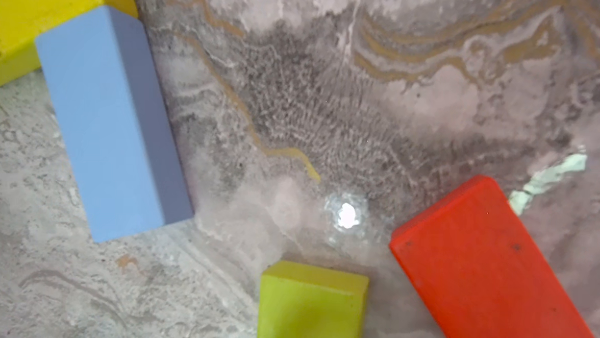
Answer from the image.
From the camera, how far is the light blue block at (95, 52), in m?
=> 0.098
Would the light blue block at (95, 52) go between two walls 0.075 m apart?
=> Yep
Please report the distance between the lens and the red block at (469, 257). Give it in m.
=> 0.085
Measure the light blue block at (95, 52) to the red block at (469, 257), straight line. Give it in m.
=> 0.115
